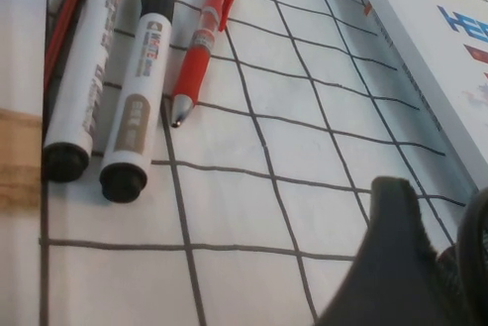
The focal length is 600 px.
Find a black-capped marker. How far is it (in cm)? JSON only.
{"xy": [126, 162], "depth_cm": 20.8}
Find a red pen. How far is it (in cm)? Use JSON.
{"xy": [214, 14], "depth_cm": 31.9}
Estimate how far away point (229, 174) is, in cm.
25.1
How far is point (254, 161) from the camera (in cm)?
26.6
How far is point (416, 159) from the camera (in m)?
0.341
